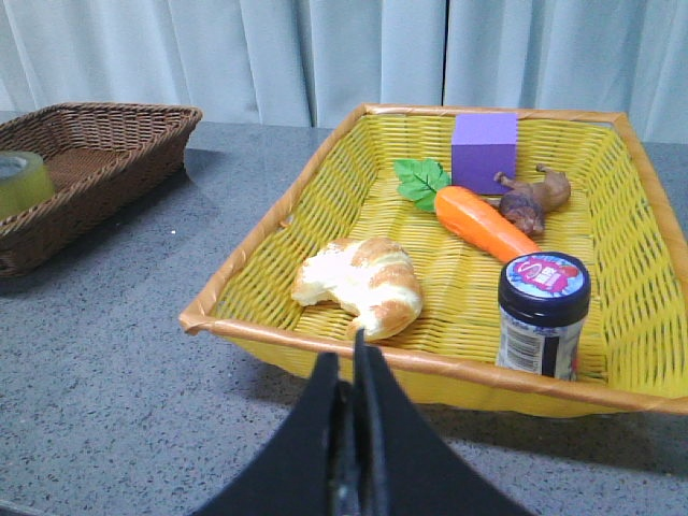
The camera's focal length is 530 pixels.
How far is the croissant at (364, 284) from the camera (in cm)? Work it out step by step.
True size ≈ 8.8 cm
Edges: (318, 252), (414, 319)
Size in the image = √((414 − 318)² + (319 − 252)²) = 117 px
Distance from the camera = focal length × true size / size in the image = 530 × 8.8 / 117 = 39.9 cm
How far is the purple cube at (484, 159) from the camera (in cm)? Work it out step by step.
True size ≈ 8.3 cm
Edges: (484, 113), (484, 194)
Size in the image = 194 − 113 = 81 px
Distance from the camera = focal length × true size / size in the image = 530 × 8.3 / 81 = 54.3 cm
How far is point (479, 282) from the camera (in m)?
0.43
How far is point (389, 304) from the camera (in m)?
0.35
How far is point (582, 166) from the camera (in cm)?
54.9
